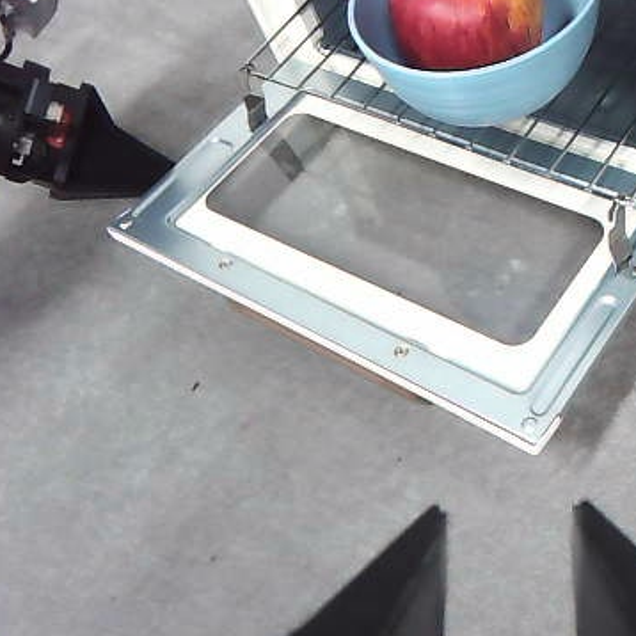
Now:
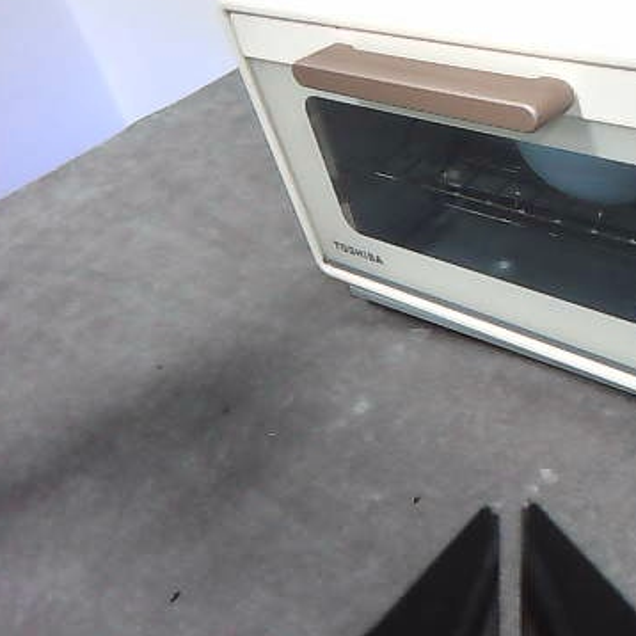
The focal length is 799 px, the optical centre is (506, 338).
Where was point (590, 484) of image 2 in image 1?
[555, 272]
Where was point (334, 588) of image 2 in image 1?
[335, 372]
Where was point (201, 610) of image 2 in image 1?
[220, 395]
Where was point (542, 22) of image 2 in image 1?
out of view
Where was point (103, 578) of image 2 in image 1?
[128, 373]
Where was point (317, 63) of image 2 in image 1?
out of view
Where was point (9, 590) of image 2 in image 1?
[45, 389]
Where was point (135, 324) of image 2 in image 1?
hidden
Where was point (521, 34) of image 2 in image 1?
out of view
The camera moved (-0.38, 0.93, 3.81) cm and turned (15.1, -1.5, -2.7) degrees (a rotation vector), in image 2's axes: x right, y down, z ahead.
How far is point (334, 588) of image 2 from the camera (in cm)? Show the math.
Same point in image 1: (335, 372)
Lens distortion: small
With the camera's turn undone = (335, 372) rotated by (-15.1, 1.5, 2.7) degrees = (343, 581)
Shift in x = 343 - 334 = 9 px, too small to triangulate
Depth ≈ 37.6 cm
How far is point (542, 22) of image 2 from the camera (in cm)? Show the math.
Same point in image 1: out of view, so can't triangulate
Depth ≈ 31.8 cm
